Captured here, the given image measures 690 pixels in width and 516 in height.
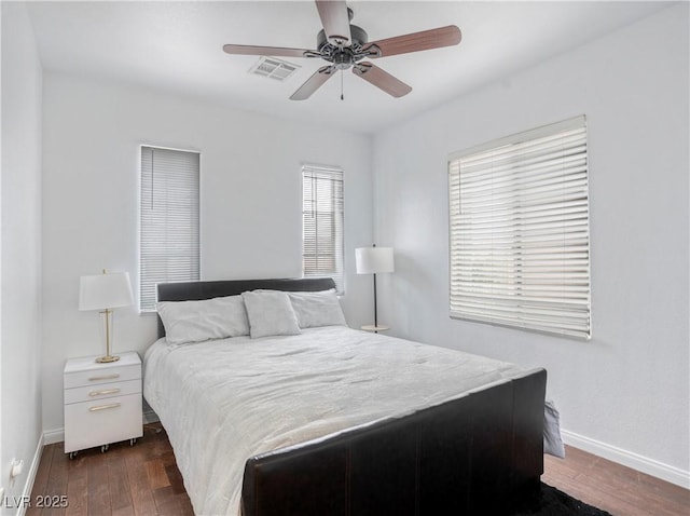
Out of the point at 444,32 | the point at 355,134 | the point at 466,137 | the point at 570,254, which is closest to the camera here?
the point at 444,32

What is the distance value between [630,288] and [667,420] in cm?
79

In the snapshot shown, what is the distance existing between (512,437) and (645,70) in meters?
2.34

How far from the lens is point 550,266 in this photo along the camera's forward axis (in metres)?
2.98

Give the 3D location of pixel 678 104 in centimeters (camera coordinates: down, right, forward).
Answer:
(-90, 195, 233)

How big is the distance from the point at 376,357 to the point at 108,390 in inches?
74.8

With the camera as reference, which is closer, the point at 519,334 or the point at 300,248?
the point at 519,334

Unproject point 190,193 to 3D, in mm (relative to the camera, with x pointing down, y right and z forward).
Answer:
(-583, -1406, 3635)

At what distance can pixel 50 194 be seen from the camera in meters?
3.02

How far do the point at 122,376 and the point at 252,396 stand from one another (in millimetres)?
1585

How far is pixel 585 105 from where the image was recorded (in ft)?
9.08

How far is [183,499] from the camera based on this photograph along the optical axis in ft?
7.29

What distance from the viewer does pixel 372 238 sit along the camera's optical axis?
4.75m

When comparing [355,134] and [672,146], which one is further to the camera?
[355,134]

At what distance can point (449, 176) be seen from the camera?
3795mm

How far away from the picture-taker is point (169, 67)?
298cm

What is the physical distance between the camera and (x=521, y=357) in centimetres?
318

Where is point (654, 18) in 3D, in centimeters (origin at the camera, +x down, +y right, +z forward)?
(-144, 187, 241)

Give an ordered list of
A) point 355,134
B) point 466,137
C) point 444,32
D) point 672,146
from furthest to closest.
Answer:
point 355,134 > point 466,137 > point 672,146 > point 444,32

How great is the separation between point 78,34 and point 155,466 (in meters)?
2.82

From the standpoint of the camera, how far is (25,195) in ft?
7.49

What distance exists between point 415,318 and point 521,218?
5.02ft

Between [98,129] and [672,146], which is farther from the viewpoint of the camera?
[98,129]
